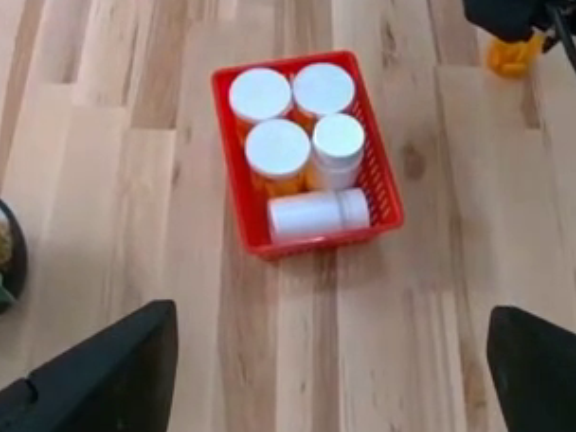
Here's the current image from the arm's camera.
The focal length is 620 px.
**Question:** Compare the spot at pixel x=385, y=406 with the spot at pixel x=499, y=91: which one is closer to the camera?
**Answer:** the spot at pixel x=385, y=406

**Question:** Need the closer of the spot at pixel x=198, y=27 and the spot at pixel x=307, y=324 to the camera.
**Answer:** the spot at pixel x=307, y=324

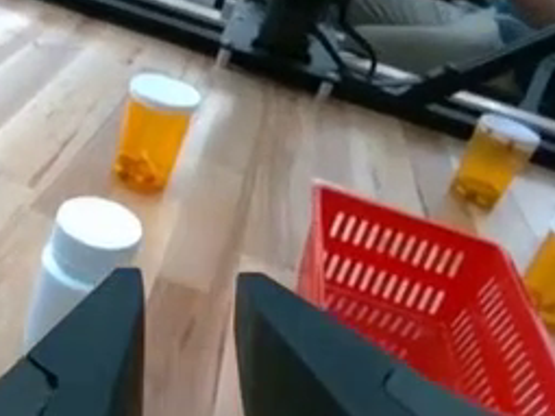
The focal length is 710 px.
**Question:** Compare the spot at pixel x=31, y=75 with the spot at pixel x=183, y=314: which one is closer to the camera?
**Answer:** the spot at pixel x=183, y=314

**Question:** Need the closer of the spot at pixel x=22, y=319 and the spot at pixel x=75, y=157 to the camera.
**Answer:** the spot at pixel x=22, y=319

